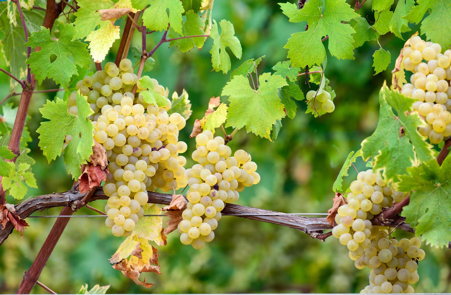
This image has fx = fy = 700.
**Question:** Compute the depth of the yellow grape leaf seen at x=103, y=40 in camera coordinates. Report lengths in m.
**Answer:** Approximately 1.118 m.

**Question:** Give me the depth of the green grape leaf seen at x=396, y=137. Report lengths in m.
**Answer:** It's about 0.937 m away.

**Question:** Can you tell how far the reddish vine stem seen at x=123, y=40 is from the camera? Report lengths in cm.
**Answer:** 120.3 cm from the camera.

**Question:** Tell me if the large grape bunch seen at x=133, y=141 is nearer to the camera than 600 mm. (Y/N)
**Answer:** N.

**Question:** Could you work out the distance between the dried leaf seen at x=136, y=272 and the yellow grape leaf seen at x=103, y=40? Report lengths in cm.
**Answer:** It's about 37.4 cm.

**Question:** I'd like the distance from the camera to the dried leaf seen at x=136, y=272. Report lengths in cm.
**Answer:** Somewhere near 111.1 cm.

